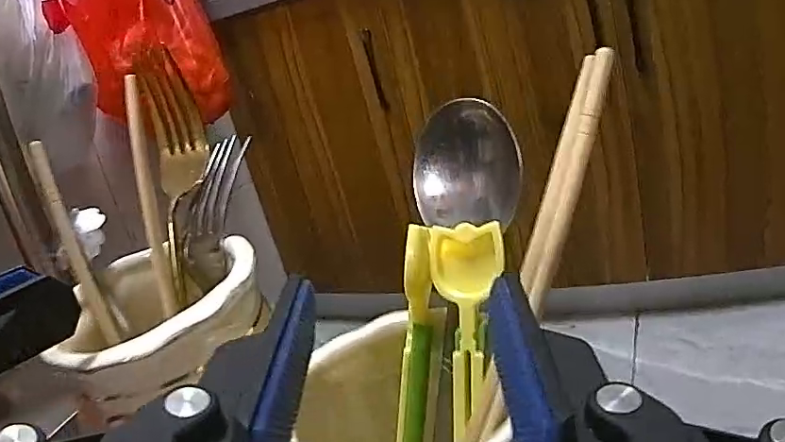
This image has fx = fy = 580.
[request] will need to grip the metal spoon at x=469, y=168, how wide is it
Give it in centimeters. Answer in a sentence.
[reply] The breadth of the metal spoon at x=469, y=168 is about 3.6 cm.
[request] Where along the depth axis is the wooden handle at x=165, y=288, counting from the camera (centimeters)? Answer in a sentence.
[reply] The z-distance from the camera to the wooden handle at x=165, y=288 is 20.5 cm.
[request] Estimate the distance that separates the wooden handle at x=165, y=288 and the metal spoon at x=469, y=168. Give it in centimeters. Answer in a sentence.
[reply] The Euclidean distance from the wooden handle at x=165, y=288 to the metal spoon at x=469, y=168 measures 12.3 cm.
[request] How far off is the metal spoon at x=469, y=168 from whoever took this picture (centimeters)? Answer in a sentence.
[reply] The range from the camera to the metal spoon at x=469, y=168 is 18.2 cm.
